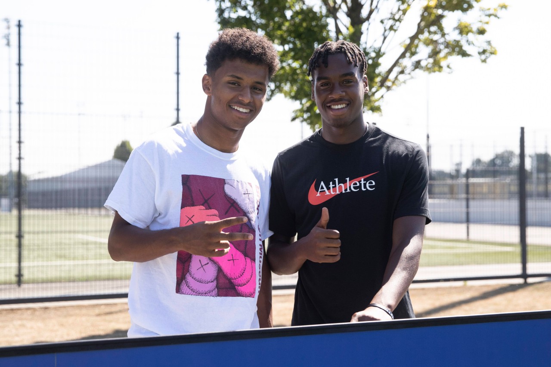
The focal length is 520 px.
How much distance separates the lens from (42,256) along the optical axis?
10.0 m

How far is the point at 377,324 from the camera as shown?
1.29 metres

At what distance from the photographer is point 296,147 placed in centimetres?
242

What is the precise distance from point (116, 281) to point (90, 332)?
2963mm

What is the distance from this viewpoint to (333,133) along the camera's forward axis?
2.29m

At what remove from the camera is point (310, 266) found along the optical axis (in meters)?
2.28

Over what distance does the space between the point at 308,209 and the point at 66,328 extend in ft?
16.5

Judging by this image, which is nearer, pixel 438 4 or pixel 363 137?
pixel 363 137

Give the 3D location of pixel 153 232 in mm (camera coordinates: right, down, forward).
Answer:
(-427, 172, 1832)

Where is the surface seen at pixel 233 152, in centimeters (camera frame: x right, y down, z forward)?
(-18, -13, 219)

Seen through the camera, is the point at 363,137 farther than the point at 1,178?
No

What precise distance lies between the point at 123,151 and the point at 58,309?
2370 millimetres

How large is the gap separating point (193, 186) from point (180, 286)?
0.37 metres

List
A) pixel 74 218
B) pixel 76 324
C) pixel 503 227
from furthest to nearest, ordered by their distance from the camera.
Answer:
pixel 503 227 > pixel 74 218 > pixel 76 324

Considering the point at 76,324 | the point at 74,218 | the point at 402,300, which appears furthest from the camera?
the point at 74,218

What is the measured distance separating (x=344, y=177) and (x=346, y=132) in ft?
0.68

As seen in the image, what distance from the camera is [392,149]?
219 centimetres

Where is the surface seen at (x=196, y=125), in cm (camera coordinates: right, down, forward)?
(-33, -24, 219)

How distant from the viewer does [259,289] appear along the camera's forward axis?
2.21 meters

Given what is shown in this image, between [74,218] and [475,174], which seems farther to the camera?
[475,174]

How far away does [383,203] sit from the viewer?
6.98ft

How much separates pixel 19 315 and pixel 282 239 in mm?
5866

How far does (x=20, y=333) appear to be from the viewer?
19.7 feet
